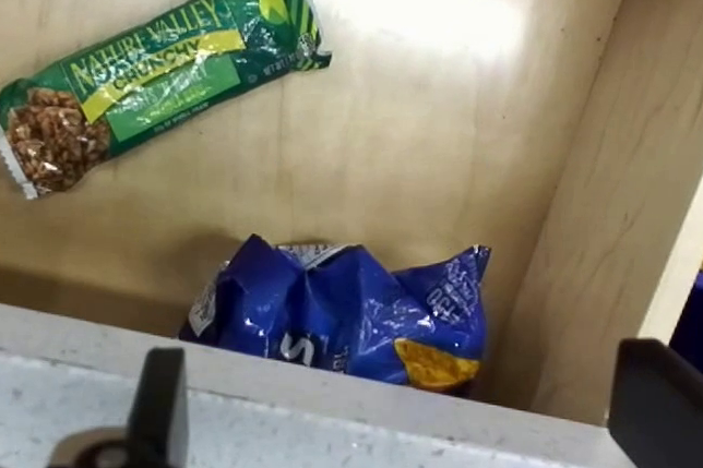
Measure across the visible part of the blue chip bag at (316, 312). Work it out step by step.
Actual span ≈ 11.9 cm
Endpoints: (191, 306), (486, 321)
Span in pixels = √((486 - 191)² + (321 - 306)²) = 295 px
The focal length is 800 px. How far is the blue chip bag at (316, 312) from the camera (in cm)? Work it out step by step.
Distance from the camera = focal length · actual span / span in pixels = 800 · 11.9 / 295 = 32.3 cm
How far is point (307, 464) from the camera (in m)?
0.213
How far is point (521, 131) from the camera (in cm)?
35.0
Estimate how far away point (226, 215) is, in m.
0.347
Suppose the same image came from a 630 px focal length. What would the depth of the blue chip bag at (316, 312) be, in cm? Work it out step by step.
Distance from the camera = focal length · actual span / span in pixels = 630 · 11.9 / 295 = 25.4 cm
